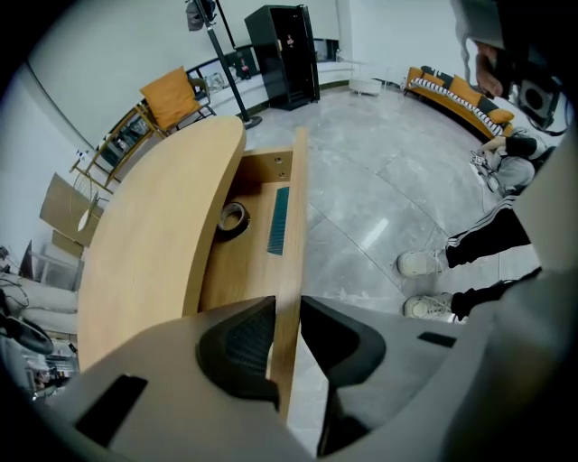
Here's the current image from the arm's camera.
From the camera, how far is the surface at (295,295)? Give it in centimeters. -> 9.4 cm
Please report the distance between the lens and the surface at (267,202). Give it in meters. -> 0.191 m
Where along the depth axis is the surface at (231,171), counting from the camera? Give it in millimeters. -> 143 mm
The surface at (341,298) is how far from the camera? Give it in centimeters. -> 46.6 cm
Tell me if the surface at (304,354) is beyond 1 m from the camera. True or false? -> False
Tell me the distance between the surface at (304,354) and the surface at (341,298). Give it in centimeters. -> 25.9 cm
